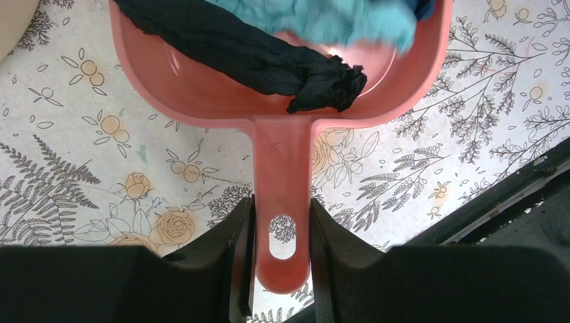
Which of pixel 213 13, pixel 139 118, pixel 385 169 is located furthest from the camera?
pixel 385 169

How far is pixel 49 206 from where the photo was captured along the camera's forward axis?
0.199m

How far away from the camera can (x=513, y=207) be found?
228mm

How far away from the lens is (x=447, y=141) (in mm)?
208

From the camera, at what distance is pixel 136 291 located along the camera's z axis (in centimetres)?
3.3

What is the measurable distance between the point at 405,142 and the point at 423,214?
59mm

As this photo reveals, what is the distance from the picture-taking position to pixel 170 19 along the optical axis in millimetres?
114

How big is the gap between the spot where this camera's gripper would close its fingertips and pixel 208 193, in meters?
0.077

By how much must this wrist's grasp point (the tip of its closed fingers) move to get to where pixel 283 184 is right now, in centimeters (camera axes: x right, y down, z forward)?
(0.1, -1.0, -2.2)

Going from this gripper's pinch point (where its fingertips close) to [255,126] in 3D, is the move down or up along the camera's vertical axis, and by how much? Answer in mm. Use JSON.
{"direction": "up", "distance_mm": 35}

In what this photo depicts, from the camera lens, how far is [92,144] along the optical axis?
191 mm

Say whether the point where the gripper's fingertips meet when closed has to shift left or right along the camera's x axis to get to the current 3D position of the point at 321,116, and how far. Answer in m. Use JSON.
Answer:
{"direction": "right", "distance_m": 0.018}

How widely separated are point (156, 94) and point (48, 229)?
0.158m

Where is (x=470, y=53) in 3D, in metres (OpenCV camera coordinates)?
(0.126, -0.076, 0.195)

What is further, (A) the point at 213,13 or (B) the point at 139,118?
(B) the point at 139,118

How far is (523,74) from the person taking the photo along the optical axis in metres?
0.200

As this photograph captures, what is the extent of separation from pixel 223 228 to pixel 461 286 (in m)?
0.080

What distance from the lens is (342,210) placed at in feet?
0.704

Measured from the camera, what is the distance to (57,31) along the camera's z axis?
175 mm

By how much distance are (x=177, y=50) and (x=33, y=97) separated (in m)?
0.129

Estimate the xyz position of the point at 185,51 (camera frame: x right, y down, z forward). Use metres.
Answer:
(-0.043, -0.048, 0.122)

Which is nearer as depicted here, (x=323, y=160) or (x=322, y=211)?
(x=322, y=211)

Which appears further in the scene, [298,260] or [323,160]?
[323,160]

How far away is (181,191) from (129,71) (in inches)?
4.11

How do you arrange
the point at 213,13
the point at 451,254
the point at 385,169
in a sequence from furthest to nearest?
the point at 385,169 > the point at 213,13 > the point at 451,254

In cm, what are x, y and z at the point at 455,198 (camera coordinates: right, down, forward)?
(12.9, 2.6, 21.9)

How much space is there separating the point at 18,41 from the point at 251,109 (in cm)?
15.8
